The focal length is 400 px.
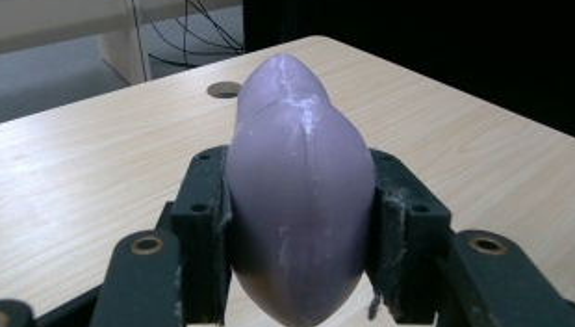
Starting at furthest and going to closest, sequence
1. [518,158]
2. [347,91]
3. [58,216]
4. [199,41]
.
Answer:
1. [199,41]
2. [347,91]
3. [518,158]
4. [58,216]

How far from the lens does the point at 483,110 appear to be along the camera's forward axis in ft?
1.702

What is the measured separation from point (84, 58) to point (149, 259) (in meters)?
2.813

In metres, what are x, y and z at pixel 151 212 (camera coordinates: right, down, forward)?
(-0.119, 0.043, 0.344)

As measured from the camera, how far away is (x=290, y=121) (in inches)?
3.08

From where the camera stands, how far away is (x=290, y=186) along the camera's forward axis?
75 mm

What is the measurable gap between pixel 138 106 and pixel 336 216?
1.532ft

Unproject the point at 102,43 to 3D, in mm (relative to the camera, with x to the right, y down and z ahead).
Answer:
(-1114, -721, 2328)

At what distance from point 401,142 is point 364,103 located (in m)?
0.091

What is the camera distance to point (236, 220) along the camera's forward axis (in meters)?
0.083

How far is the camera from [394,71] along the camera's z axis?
1.996 ft

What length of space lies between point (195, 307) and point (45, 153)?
1.335 feet

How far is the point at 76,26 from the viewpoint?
162.9 cm

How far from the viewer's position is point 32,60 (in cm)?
242.0

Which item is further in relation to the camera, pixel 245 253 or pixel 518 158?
pixel 518 158

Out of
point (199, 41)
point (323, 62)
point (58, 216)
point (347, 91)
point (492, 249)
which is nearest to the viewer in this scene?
point (492, 249)

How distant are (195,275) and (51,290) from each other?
0.852 ft

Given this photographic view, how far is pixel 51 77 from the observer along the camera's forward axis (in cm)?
224.3

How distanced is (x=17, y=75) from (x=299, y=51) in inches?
89.61

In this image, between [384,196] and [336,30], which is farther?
[336,30]

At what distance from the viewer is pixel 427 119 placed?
49.3cm

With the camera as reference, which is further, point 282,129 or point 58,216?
point 58,216

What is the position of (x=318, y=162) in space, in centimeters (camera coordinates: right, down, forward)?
(0.5, 0.0, 7.5)
